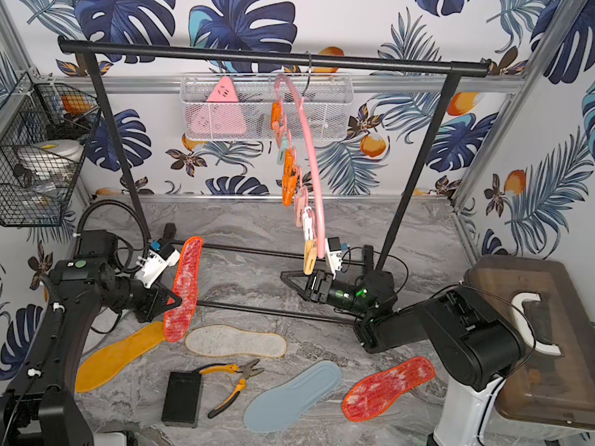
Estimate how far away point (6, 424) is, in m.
0.40
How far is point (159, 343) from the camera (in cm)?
93.3
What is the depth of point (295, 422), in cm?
81.9
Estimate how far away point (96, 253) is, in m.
0.65
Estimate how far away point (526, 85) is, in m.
0.94
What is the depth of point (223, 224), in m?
1.18
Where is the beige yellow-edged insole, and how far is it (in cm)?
(210, 341), 93.0 cm
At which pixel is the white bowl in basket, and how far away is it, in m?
(54, 160), 0.813 m
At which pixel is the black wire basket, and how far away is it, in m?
(22, 166), 0.857 m
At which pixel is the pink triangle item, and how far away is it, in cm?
(218, 116), 89.7 cm
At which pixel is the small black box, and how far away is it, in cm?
(180, 408), 80.8 cm
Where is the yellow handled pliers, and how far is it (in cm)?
(248, 369), 88.4 cm
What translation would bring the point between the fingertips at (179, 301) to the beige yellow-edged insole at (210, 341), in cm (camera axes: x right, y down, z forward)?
5.0, 11.4, 12.6
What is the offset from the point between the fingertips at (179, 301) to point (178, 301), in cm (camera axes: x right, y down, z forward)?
-0.1, -0.2, -0.8
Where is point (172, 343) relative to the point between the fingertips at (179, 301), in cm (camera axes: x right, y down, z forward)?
-4.1, 11.9, 12.7
